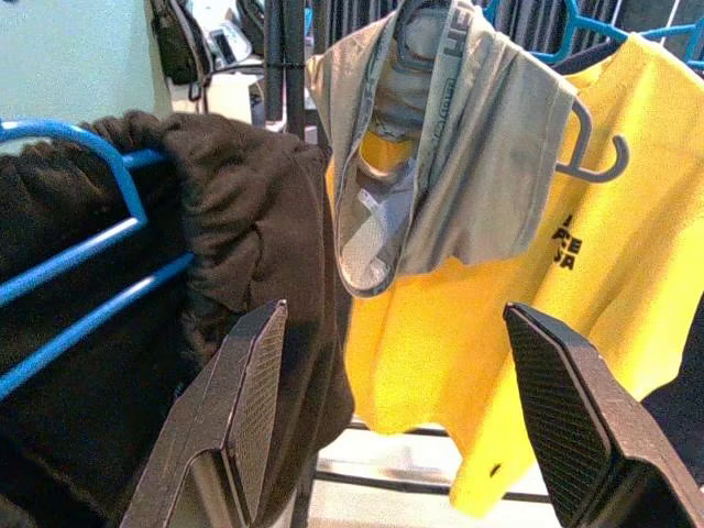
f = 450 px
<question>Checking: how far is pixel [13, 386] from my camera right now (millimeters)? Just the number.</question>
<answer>162</answer>
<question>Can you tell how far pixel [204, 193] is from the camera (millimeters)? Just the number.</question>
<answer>189</answer>
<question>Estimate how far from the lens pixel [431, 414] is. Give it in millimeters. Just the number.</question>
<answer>602</answer>
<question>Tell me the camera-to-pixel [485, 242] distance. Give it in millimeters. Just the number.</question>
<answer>406</answer>
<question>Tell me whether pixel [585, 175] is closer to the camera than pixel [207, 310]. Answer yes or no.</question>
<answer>No</answer>
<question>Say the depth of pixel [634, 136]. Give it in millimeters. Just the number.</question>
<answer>342</answer>
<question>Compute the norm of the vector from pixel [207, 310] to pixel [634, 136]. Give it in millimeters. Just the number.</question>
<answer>340</answer>
